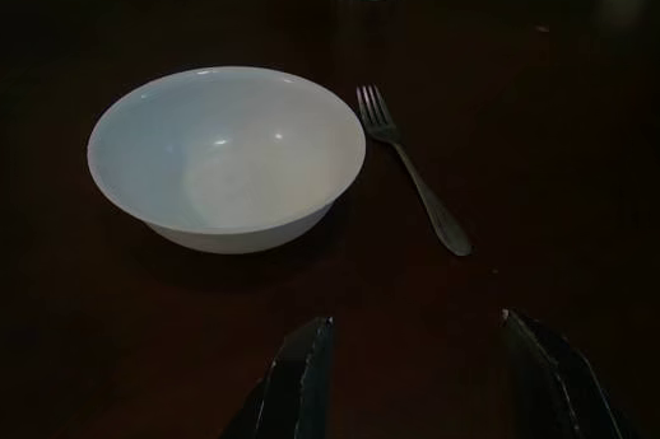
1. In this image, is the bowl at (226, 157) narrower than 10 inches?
Yes.
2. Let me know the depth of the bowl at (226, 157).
13.0 inches from the camera.
